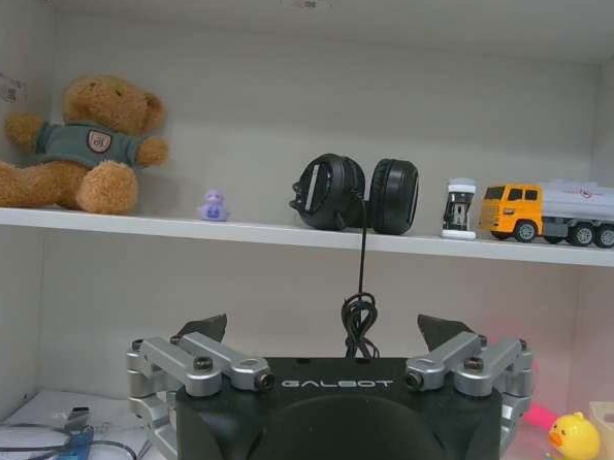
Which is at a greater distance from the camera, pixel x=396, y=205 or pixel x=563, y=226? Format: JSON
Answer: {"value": "pixel x=563, y=226"}
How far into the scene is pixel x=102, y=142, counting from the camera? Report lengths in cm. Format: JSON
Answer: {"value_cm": 57.8}
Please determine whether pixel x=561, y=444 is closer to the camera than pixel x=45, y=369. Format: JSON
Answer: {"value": true}
